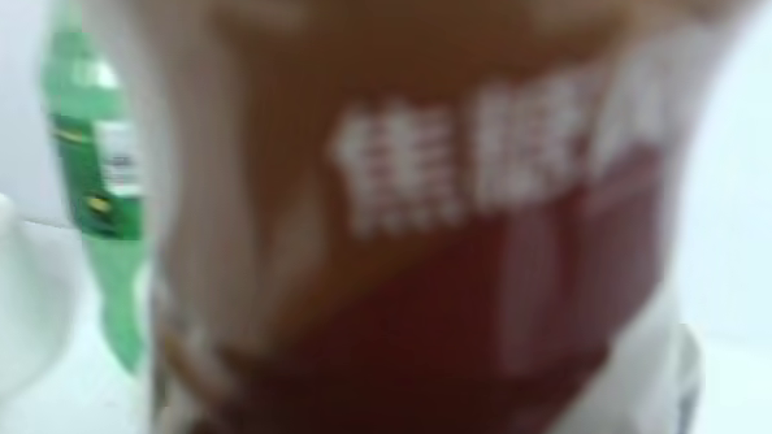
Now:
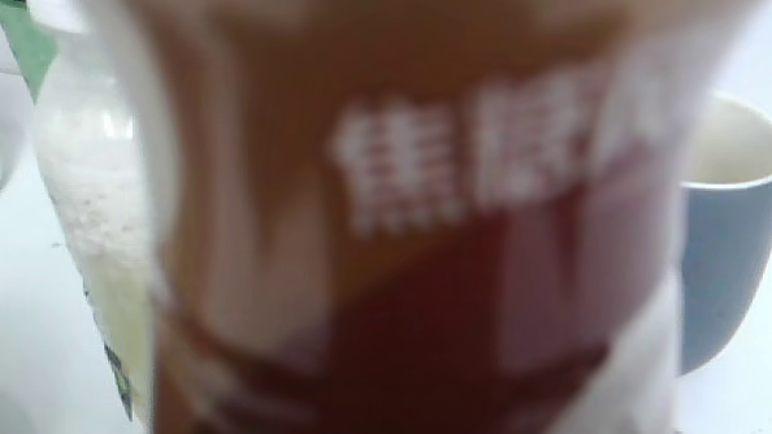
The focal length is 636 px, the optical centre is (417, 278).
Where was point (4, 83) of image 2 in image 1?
[60, 239]
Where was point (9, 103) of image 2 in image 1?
[66, 260]
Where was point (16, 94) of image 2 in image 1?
[71, 250]
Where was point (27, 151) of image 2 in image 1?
[86, 312]
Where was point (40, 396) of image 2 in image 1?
out of view
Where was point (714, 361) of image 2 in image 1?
out of view
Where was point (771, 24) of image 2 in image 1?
[704, 215]
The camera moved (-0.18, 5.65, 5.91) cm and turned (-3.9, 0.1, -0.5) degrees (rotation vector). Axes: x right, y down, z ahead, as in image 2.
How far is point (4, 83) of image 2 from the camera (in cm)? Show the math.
In image 1: (60, 239)
Lens distortion: small
With the camera's turn undone = (60, 239) rotated by (3.9, -0.1, 0.5) degrees = (57, 192)
Parallax in y = 192 - 83 = 109 px
Pixels from centre = 192 - 278 = -86 px
Depth = (focal length × move down - pixels from centre × move ahead) / parallax = (636 × 5.65 - (-86) × 5.91) / 109 = (3593.4 - (-508.26)) / 109 = 4101.66 / 109 = 37.6 cm
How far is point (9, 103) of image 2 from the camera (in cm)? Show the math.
In image 1: (66, 260)
Lens distortion: small
With the camera's turn undone = (66, 260) rotated by (3.9, -0.1, 0.5) degrees = (63, 213)
Parallax in y = 213 - 103 = 110 px
Pixels from centre = 213 - 278 = -65 px
Depth = (focal length × move down - pixels from centre × move ahead) / parallax = (636 × 5.65 - (-65) × 5.91) / 110 = (3593.4 - (-384.15)) / 110 = 3977.55 / 110 = 36.2 cm
